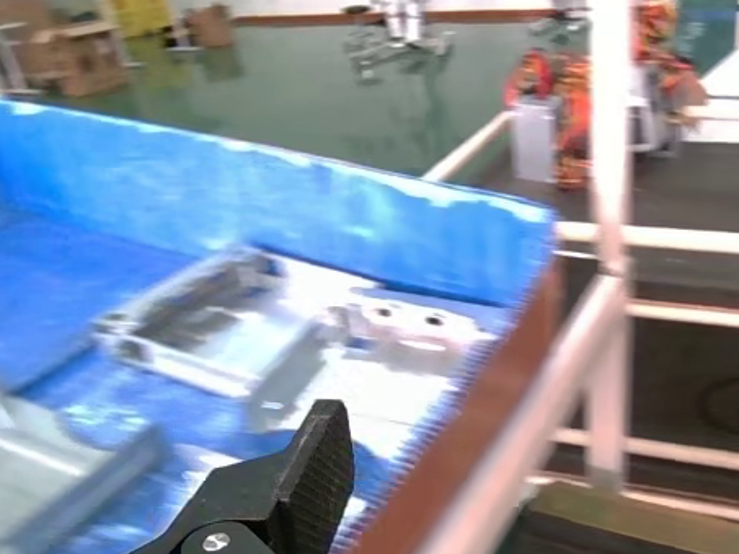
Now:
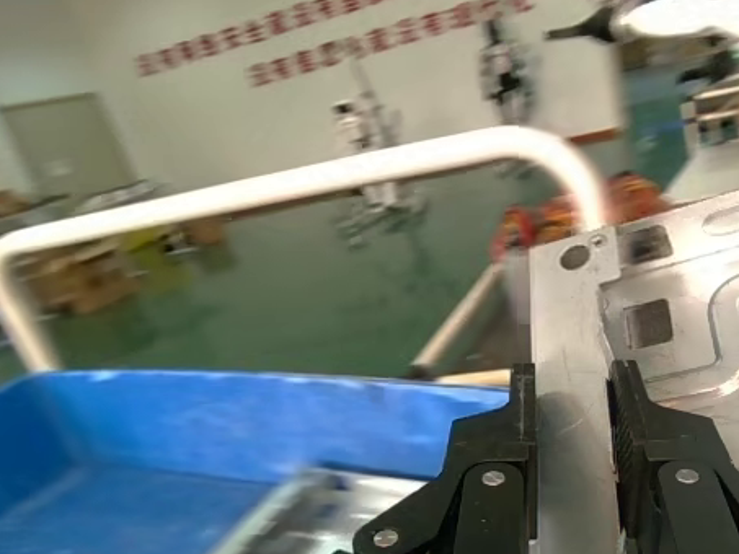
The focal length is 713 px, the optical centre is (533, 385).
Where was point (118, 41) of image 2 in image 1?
out of view
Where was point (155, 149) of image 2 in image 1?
out of view
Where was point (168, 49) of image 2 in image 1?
out of view
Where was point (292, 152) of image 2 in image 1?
out of view
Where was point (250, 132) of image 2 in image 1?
out of view
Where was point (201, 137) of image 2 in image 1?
out of view
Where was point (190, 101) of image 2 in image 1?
out of view
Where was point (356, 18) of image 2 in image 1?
out of view
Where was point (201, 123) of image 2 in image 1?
out of view
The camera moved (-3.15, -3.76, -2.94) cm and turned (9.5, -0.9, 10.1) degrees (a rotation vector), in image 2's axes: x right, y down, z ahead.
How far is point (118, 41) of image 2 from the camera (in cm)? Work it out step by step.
In image 1: out of view, so can't triangulate
Depth ≈ 495.2 cm
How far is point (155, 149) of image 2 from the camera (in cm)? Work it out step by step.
In image 1: out of view, so can't triangulate
Depth ≈ 525.5 cm
